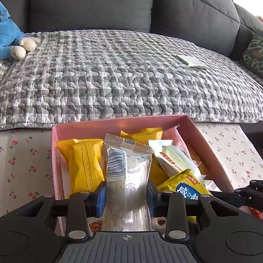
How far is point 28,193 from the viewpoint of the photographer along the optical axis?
210 millimetres

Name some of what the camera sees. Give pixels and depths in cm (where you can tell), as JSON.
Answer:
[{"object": "pink box", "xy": [206, 146], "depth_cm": 28.7}, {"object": "grey sofa", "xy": [104, 8], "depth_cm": 58.4}, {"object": "checked quilt", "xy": [127, 82], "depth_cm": 35.2}, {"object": "clear wrapped snack", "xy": [127, 175]}]

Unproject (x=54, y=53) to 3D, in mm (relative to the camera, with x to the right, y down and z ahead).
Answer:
(-221, -230, 421)

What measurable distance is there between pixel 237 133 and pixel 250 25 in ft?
3.44

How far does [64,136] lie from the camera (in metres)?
0.27

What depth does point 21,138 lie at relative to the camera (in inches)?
10.59

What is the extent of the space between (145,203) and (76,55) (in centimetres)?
41.4

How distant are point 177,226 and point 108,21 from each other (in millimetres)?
768

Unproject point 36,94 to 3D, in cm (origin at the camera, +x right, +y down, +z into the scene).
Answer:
(-18.6, -7.7, 29.3)

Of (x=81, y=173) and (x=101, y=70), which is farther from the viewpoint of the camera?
(x=101, y=70)

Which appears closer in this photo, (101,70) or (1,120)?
(1,120)

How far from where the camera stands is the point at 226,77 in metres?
0.50

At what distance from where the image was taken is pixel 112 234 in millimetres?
58

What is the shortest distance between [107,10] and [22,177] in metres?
0.70

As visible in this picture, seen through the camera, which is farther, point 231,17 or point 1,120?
point 231,17

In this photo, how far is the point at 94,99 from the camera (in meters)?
0.32

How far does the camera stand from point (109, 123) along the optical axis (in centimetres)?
28.3

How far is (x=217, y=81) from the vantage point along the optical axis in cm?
44.4
